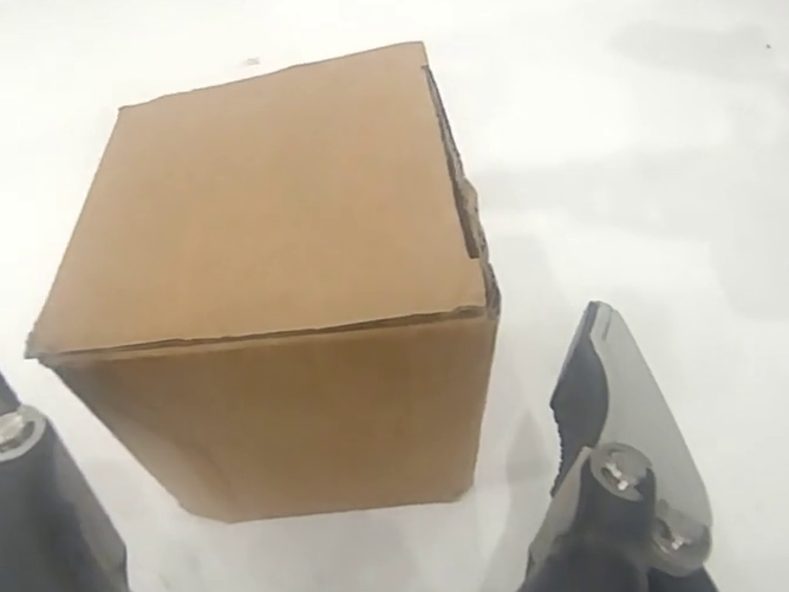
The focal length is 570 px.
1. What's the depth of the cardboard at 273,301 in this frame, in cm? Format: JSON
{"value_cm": 10.0}
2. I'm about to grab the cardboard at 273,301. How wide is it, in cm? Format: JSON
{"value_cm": 8.4}
